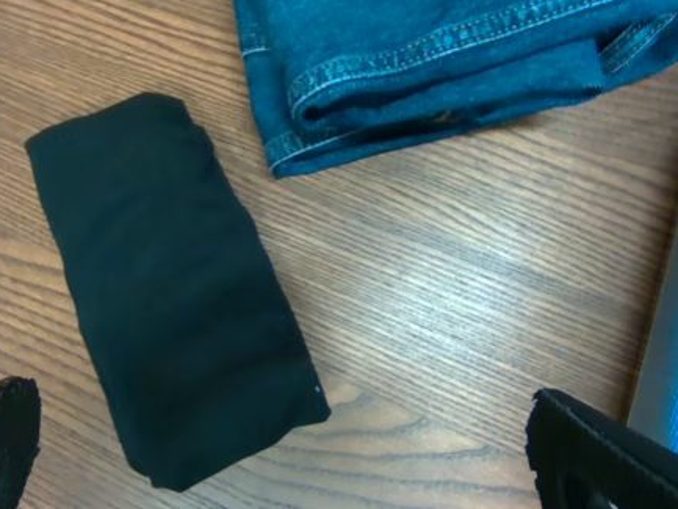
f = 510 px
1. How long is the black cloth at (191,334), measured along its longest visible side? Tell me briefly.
The object referred to as the black cloth at (191,334) is roughly 18.5cm long.
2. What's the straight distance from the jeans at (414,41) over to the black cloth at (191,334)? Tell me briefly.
As the crow flies, the jeans at (414,41) to the black cloth at (191,334) is 16.5cm.
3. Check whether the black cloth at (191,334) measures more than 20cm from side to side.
No.
